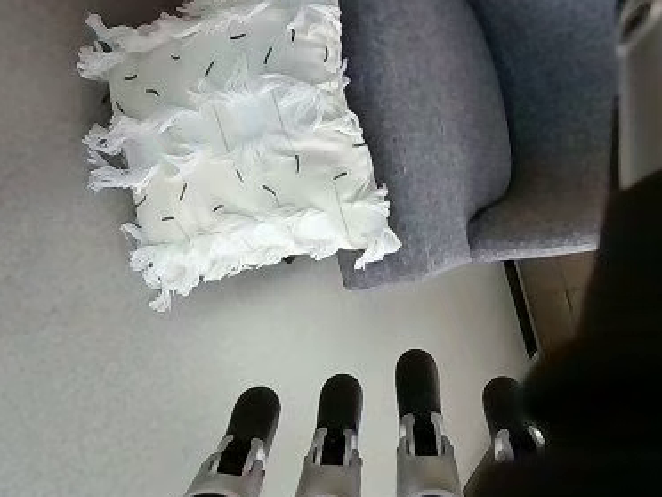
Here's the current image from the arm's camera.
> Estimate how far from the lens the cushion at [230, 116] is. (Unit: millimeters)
The depth is 715 mm.
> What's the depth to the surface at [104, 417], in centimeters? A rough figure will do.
About 77 cm.
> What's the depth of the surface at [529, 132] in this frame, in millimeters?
Its depth is about 1221 mm.
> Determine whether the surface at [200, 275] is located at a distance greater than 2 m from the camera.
No.
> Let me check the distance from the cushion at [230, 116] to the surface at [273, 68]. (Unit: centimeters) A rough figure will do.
roughly 8 cm
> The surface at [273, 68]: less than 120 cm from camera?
Yes.
